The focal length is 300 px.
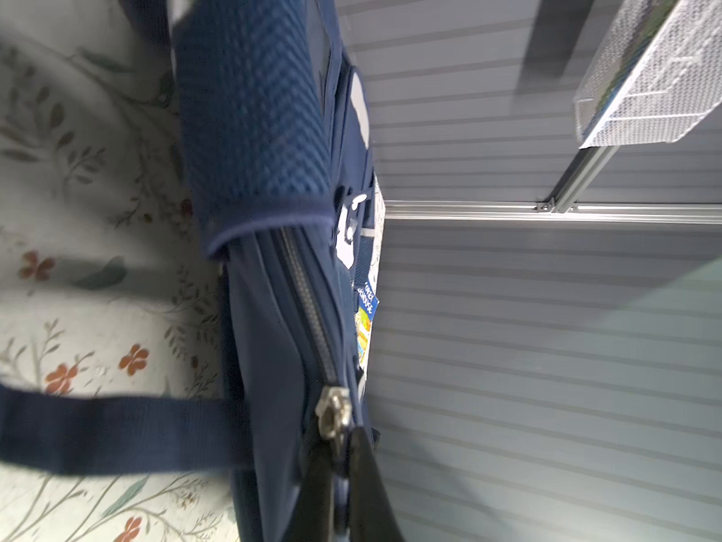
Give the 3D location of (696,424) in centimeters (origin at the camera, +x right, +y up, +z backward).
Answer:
(65.9, -28.4, -65.2)

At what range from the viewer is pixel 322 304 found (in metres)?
0.086

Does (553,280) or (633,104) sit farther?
(553,280)

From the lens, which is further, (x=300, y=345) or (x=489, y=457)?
(x=489, y=457)

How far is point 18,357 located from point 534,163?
823mm

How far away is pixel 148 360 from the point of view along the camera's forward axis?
17.2 cm

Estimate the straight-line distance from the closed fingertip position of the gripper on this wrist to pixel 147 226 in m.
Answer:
0.155

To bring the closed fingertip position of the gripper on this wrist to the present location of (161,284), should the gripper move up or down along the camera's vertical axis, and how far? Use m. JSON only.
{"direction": "up", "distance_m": 0.043}

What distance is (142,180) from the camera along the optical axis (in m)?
0.160

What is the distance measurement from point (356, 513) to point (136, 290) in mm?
165

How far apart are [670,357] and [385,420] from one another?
24.68 inches

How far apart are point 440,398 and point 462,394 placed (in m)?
0.053

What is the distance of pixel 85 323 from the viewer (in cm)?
13.9

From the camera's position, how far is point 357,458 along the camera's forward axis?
3.04 inches

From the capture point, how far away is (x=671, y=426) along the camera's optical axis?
66.1cm

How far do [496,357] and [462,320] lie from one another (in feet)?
0.359

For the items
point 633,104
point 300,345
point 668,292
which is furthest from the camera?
point 668,292

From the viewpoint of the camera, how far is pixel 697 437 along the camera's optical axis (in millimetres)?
647

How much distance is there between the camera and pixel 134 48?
151 millimetres

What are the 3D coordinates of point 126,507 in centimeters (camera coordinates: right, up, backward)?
(-13.7, -12.9, -16.6)

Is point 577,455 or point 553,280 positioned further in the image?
point 553,280

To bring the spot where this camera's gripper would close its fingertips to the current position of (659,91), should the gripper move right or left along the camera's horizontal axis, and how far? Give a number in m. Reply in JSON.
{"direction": "right", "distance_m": 0.364}

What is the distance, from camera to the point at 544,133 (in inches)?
24.27

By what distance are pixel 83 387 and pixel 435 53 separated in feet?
1.893

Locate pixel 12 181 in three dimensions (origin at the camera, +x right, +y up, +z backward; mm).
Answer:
(-139, 33, -110)

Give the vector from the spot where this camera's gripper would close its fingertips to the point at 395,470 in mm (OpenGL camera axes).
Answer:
(89, -407, -659)

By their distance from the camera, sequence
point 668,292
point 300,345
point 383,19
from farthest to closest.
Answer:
point 668,292
point 383,19
point 300,345
